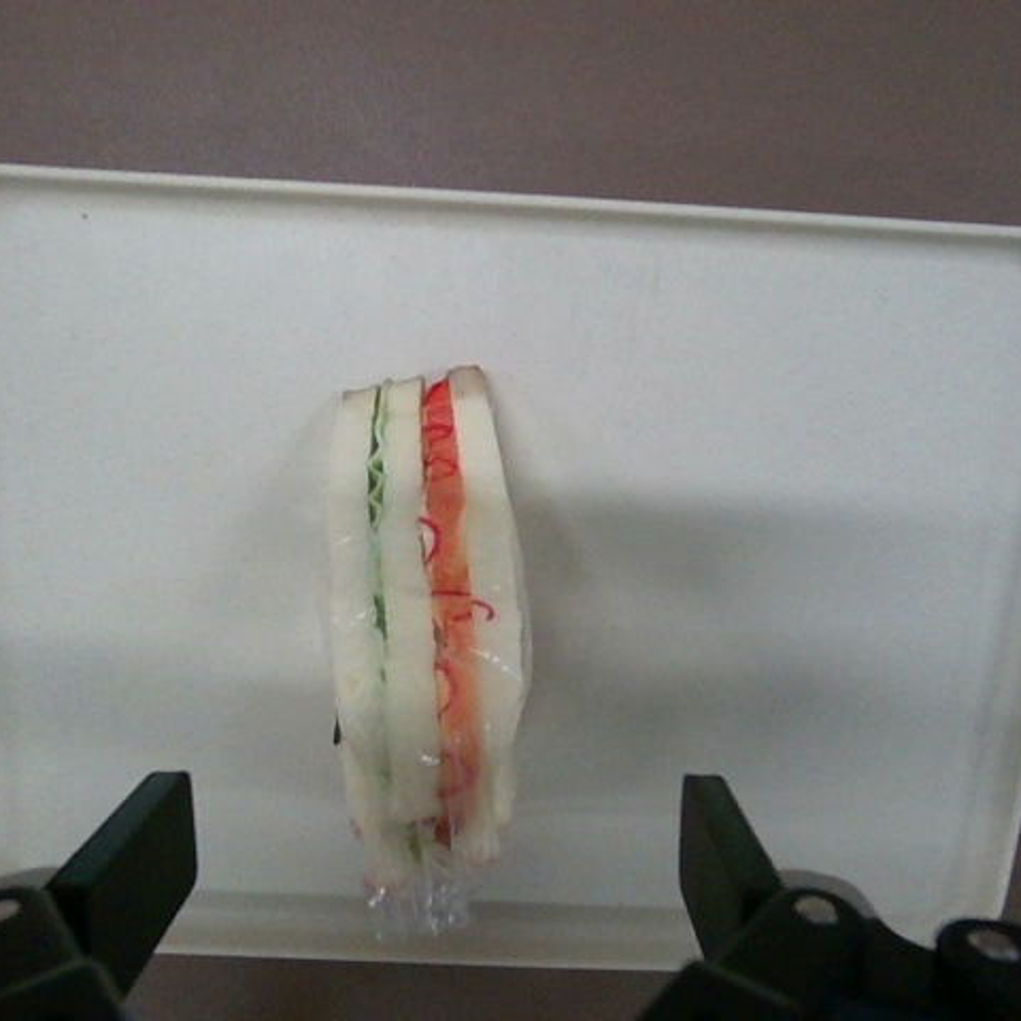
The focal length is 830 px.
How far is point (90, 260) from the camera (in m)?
0.26
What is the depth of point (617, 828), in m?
0.30
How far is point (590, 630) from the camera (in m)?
0.28
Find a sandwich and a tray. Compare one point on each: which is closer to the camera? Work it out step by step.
Sandwich: pixel (426, 641), depth ≈ 21.8 cm
Tray: pixel (1011, 426), depth ≈ 27.0 cm
Depths: 21.8 < 27.0
Answer: sandwich
